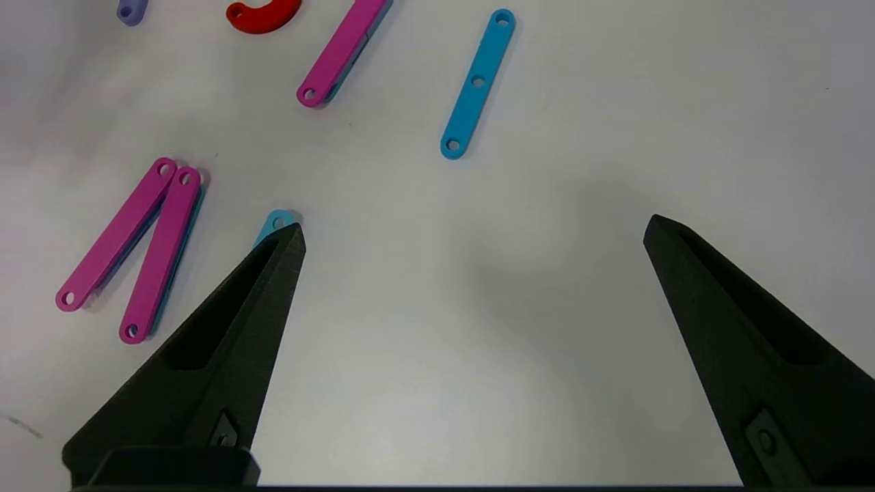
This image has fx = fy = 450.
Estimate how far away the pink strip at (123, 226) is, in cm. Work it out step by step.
Physical size: about 13.0 cm
Edge pixels: (62, 310), (173, 161)
Size in the image = sqrt((173 - 62)^2 + (310 - 161)^2) = 186 px
Depth = focal length * physical size / size in the image = 450 * 13.0 / 186 = 31.5 cm
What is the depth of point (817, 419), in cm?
6.9
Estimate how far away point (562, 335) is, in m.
0.279
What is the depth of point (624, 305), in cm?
27.9
